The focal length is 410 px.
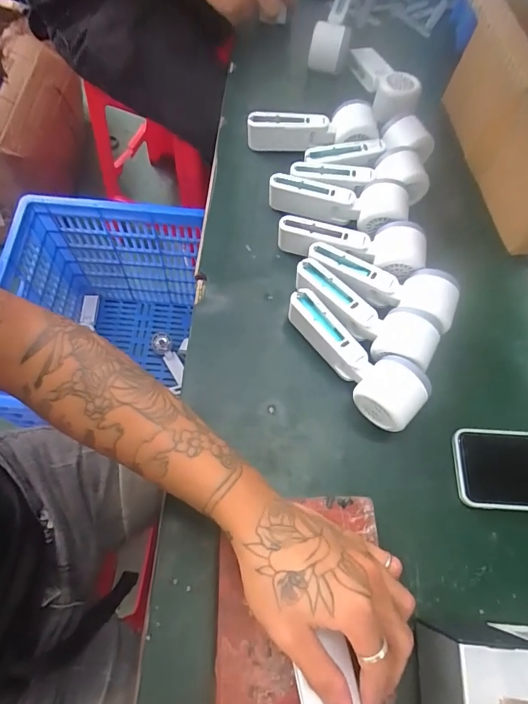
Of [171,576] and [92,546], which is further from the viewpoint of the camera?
[92,546]

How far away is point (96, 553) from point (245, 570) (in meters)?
0.342

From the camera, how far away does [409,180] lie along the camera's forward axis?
1.628 ft

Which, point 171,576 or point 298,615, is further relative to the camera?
point 171,576

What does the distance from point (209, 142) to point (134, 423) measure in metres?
0.689

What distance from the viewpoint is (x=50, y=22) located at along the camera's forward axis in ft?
2.588

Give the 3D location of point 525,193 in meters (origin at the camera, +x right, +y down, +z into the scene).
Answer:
(0.292, -0.177, 0.458)

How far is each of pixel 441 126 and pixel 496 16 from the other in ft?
0.367

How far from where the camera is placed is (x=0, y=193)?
113.1 centimetres

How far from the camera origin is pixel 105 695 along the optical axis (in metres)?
0.448

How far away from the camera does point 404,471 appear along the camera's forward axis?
1.311 feet

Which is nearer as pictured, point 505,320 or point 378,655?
point 378,655

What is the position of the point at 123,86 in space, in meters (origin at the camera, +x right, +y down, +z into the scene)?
(-0.293, -0.551, 0.851)

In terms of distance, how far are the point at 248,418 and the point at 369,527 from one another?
15.2 cm

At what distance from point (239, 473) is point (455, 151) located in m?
0.495

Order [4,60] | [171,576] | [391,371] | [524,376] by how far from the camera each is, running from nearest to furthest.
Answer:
[171,576] < [391,371] < [524,376] < [4,60]

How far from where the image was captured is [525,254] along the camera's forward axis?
495 millimetres

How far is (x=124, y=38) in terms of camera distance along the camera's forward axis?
74.6 cm

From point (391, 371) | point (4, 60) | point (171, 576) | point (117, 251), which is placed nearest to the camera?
point (171, 576)

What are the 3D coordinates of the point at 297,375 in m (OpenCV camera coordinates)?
(0.035, 0.025, 0.432)

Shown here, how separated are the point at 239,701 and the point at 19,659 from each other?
0.245 meters

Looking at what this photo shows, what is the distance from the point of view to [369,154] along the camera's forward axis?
514 millimetres

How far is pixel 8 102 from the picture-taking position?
1088 millimetres
